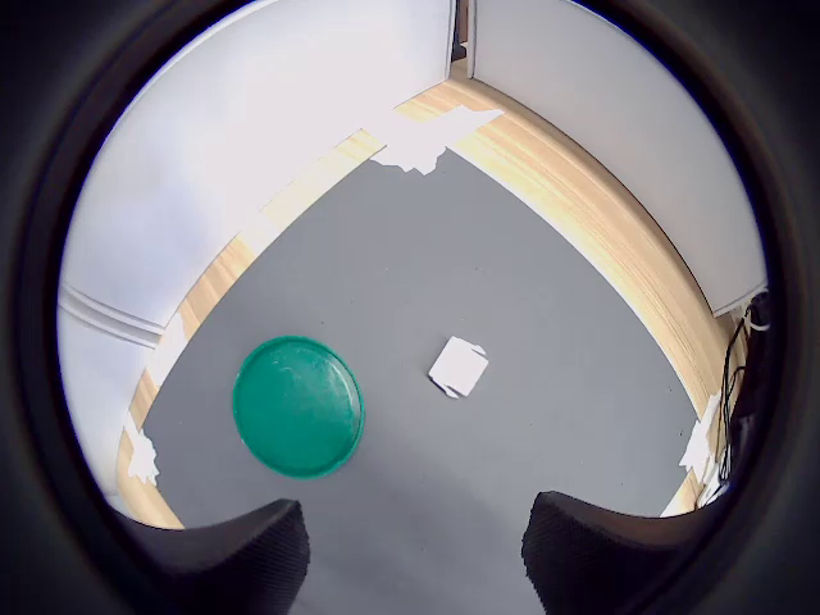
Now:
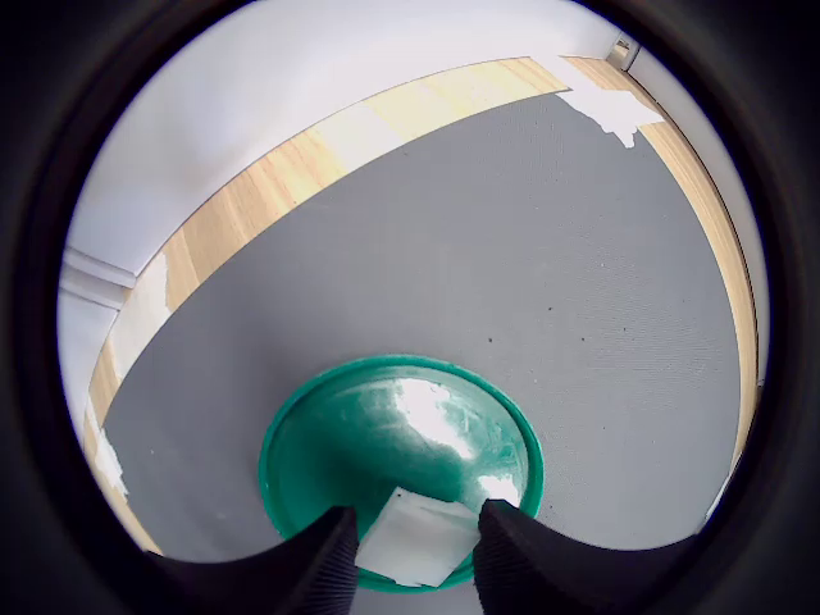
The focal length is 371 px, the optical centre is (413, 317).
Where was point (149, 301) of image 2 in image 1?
[174, 339]
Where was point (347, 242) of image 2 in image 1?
[259, 292]
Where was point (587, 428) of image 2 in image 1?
[390, 362]
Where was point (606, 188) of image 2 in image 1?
[397, 217]
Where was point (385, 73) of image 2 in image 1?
[265, 192]
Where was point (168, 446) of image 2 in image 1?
[190, 414]
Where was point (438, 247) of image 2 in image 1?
[296, 285]
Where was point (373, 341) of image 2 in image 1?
[274, 333]
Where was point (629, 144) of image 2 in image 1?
[429, 169]
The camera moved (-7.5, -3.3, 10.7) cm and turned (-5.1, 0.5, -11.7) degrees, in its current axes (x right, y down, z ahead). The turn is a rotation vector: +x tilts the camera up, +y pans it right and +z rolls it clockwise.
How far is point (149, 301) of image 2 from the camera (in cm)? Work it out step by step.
In image 1: (174, 339)
Lens distortion: too large to triangulate
Estimated depth ≈ 10.3 cm
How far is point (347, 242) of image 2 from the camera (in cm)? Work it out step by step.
In image 1: (259, 292)
Lens distortion: too large to triangulate
Estimated depth ≈ 10.8 cm
